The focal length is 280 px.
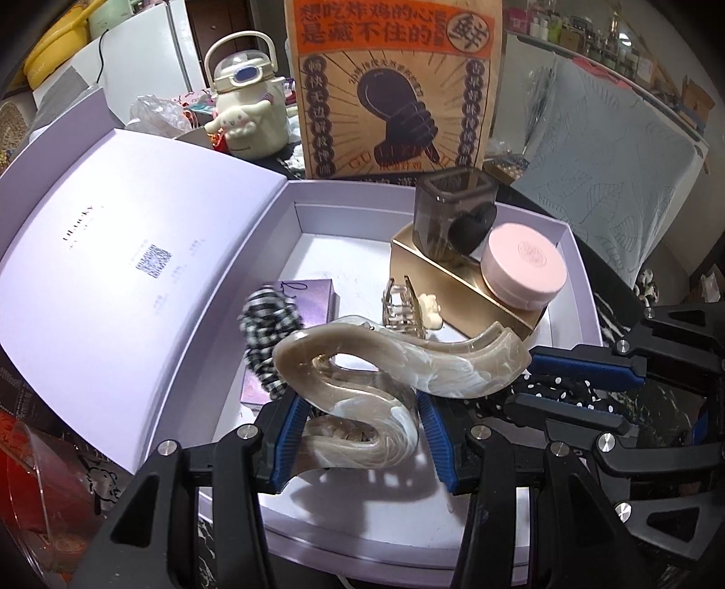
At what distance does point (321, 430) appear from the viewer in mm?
110

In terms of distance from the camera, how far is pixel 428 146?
7.35 inches

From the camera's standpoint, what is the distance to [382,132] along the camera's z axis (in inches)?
6.90

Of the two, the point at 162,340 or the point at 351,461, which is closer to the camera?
the point at 351,461

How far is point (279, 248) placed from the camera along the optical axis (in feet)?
0.674

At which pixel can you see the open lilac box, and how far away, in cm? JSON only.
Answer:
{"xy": [585, 281], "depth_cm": 13.3}

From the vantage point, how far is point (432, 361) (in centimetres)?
8.9

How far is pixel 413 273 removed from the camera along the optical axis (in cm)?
17.2

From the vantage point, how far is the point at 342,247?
0.743ft

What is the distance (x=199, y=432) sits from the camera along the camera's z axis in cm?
13.3

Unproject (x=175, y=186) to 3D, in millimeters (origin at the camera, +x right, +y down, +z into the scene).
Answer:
(-134, -86, 154)

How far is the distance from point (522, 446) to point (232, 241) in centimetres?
17.9

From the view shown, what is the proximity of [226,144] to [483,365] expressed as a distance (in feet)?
1.300

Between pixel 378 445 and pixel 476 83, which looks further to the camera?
pixel 476 83

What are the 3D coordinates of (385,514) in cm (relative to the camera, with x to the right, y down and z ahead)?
(1.3, 11.4, 12.2)

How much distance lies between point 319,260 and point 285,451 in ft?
0.549

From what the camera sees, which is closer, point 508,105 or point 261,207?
point 261,207
